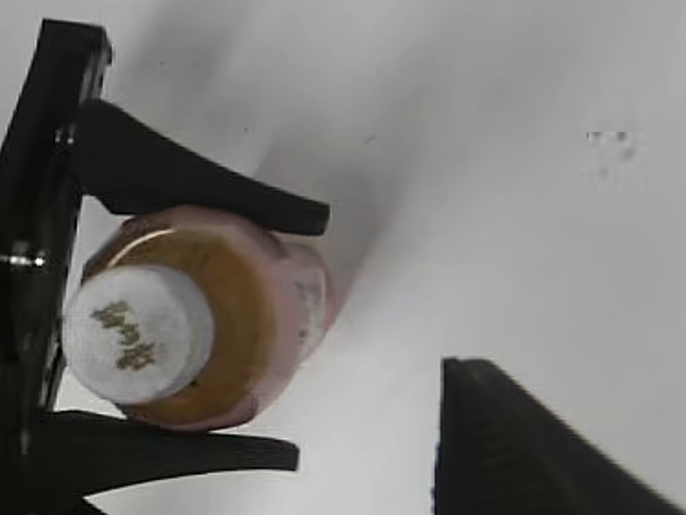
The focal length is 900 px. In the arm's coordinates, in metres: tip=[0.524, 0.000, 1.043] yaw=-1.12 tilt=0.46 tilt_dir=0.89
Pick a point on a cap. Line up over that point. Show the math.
Cap: at (136, 339)
Where the gripper would land: (352, 292)
Offset right in the image: about -0.030 m
Offset up in the image: about 0.005 m (measured parallel to the ground, though from here the point appears below the landing spot)
Image right, in the arm's axes = (cos(yaw), sin(yaw)) = (cos(-1.12), sin(-1.12)) = (0.436, -0.900)
Image up, in the arm's axes = (-sin(yaw), cos(yaw)) = (0.900, 0.436)
Move = offset right * image right + offset up * image up = -0.030 * (0.436, -0.900) + 0.005 * (0.900, 0.436) = (-0.009, 0.029) m
New position = tip + move = (0.524, 0.000) + (-0.009, 0.029) = (0.515, 0.029) m
Length of the move = sqrt((-0.009)^2 + 0.029^2) = 0.030 m
Lined up to begin with (within 0.02 m)? 0.030 >= 0.02, so no
